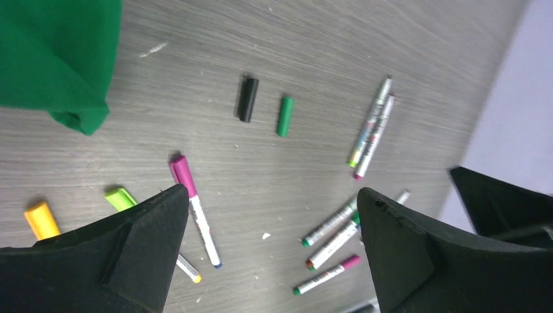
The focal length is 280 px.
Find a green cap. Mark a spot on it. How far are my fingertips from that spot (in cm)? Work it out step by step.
Where the fingertips would meet: at (271, 192), depth ≈ 14.9 cm
Green cap: at (287, 107), depth ≈ 29.4 cm
Ahead = object depth - fingertip depth = 29.4 - 14.9 = 14.5 cm
Right of the fingertips ≈ 1.4 cm
Down from the fingertips ≈ -7.1 cm
Straight-line distance = sqrt(ahead^2 + right^2 + down^2) = sqrt(14.5^2 + 1.4^2 + (-7.1)^2) = 16.2 cm
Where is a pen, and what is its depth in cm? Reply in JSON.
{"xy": [179, 165], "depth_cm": 24.7}
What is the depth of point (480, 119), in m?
0.618
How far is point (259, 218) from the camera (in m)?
0.337
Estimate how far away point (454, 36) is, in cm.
45.0
